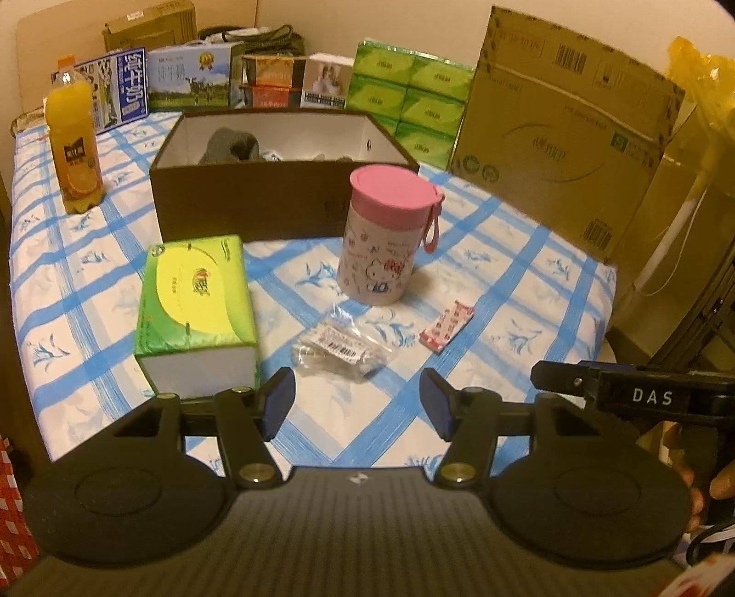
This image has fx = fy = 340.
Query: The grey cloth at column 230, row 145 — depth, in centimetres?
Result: 41.6 cm
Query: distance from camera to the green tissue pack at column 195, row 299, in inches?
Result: 10.1 in
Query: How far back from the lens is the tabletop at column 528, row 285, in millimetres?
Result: 475 mm
